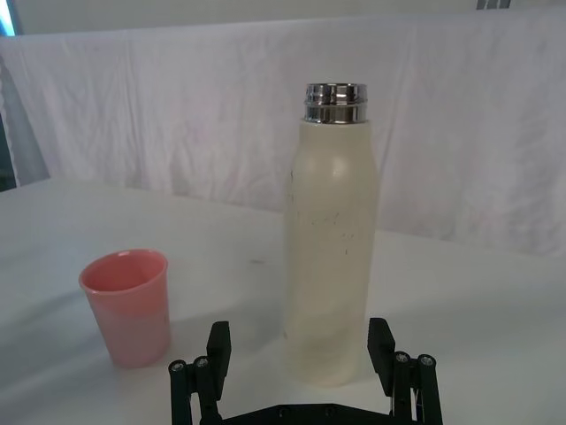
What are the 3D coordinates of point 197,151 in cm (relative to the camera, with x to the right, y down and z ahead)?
(-18.1, -13.6, 71.3)

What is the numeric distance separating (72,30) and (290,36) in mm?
787

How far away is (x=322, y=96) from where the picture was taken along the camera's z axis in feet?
0.686

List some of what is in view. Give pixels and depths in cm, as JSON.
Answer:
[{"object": "thermos", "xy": [329, 244], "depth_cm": 22.4}]

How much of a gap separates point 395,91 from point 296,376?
1.402 ft

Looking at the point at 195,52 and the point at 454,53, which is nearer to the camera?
the point at 454,53

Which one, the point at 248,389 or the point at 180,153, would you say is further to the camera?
the point at 180,153

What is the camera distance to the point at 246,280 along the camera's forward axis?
1.385 feet

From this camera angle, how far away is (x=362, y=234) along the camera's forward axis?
22.8 cm

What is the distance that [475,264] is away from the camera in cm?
45.2

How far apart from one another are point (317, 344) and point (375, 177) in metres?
0.129

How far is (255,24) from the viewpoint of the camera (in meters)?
0.588

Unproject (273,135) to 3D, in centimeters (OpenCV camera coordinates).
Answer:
(-2.3, -15.1, 63.2)

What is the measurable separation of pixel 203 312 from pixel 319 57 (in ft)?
1.392

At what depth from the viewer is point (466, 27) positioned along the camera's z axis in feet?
1.517

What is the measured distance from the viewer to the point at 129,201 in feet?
2.229

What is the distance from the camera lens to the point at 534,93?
1.504 ft

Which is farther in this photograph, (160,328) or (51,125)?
(51,125)
